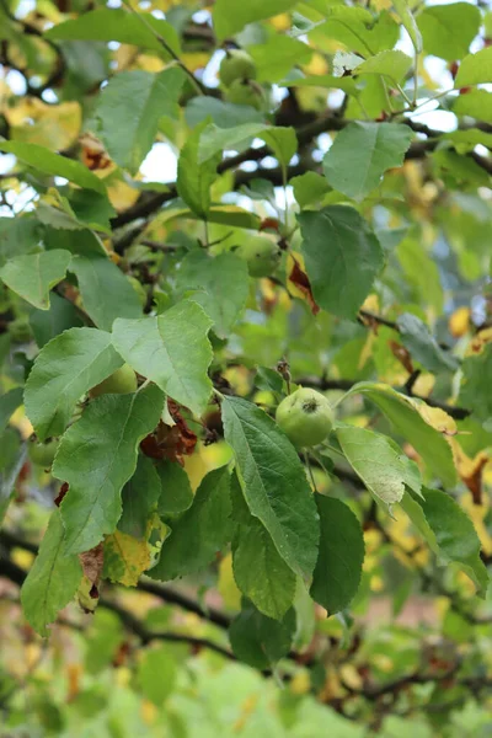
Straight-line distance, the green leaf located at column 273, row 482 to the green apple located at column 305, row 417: 4.4 cm.
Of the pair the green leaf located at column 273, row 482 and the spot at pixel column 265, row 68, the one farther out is the spot at pixel column 265, row 68.
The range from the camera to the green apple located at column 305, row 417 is 63.6 cm.
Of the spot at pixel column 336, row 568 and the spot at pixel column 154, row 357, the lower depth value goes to the spot at pixel column 154, row 357.
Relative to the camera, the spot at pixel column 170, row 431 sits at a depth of 64.8 cm.
